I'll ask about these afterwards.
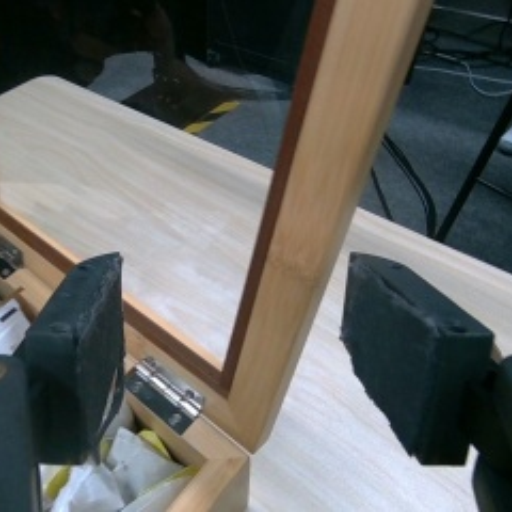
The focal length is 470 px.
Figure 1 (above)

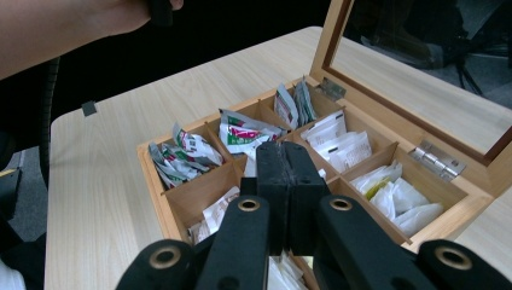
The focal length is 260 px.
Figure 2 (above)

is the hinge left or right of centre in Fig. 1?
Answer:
left
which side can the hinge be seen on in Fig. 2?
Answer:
right
